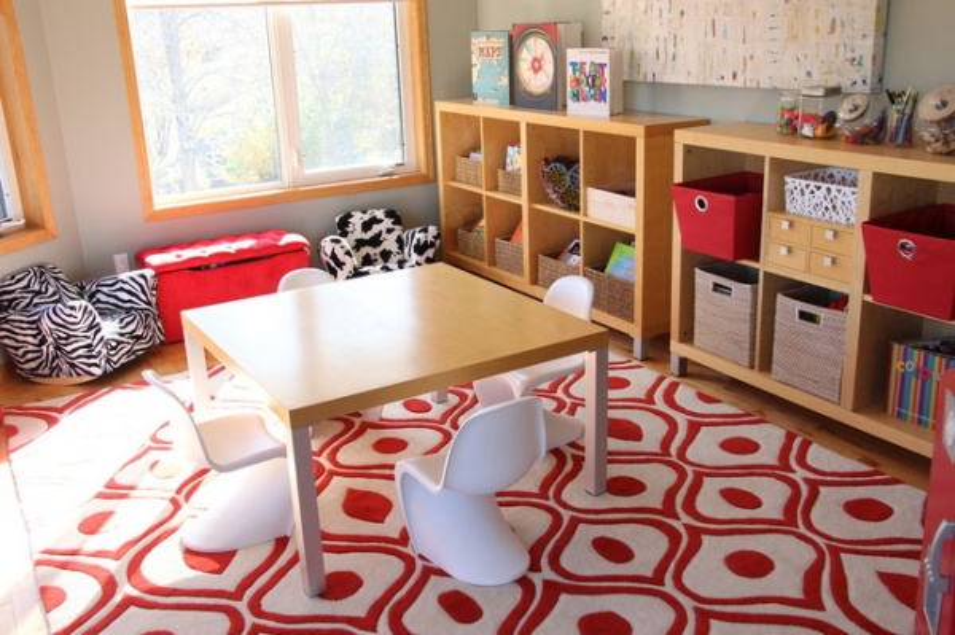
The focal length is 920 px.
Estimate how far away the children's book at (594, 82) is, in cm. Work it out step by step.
Endpoints: (594, 47), (594, 116)
True size: about 31.9 cm
Size in pixels = 116 - 47 = 69 px
Distance from the camera = focal length * true size / size in pixels = 920 * 31.9 / 69 = 425.3 cm
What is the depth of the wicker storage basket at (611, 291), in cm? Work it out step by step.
Endpoints: (584, 268), (632, 321)
True size: about 32.4 cm
Size in pixels = sqrt((632 - 584)^2 + (321 - 268)^2) = 72 px
Distance from the camera = focal length * true size / size in pixels = 920 * 32.4 / 72 = 414.0 cm
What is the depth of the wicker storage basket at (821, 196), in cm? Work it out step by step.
Endpoints: (784, 196), (858, 196)
True size: about 26.0 cm
Size in pixels = 858 - 784 = 74 px
Distance from the camera = focal length * true size / size in pixels = 920 * 26.0 / 74 = 323.2 cm
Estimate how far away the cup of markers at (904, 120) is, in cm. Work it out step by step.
Endpoints: (902, 89), (903, 145)
True size: about 18.5 cm
Size in pixels = sqrt((903 - 902)^2 + (145 - 89)^2) = 56 px
Distance from the camera = focal length * true size / size in pixels = 920 * 18.5 / 56 = 303.9 cm
